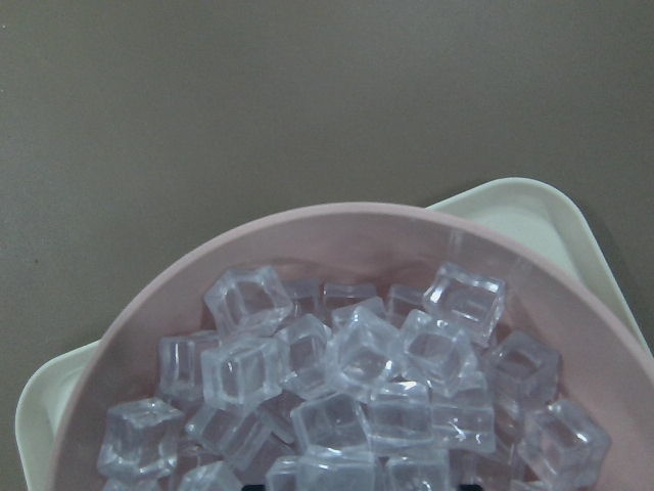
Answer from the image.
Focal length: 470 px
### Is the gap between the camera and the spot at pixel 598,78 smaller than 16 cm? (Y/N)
N

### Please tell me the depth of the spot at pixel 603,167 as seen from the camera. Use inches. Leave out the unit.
9.6

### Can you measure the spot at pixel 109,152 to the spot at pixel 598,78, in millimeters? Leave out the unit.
276

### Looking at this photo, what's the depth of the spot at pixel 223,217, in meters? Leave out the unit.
0.267

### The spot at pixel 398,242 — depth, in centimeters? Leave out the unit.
18.2

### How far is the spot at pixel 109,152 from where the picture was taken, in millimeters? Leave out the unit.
281

